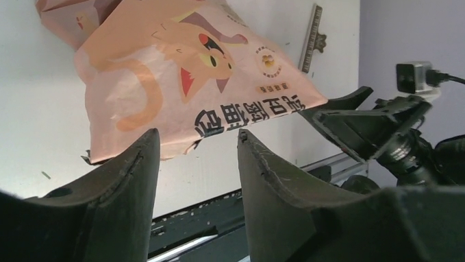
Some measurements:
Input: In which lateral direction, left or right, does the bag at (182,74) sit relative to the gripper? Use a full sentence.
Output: Measured against the claw, the bag at (182,74) lies left.
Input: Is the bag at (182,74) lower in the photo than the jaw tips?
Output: No.
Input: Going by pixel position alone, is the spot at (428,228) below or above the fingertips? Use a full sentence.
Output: The spot at (428,228) appears below the fingertips in the frame.
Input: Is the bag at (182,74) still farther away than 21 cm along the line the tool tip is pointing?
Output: no
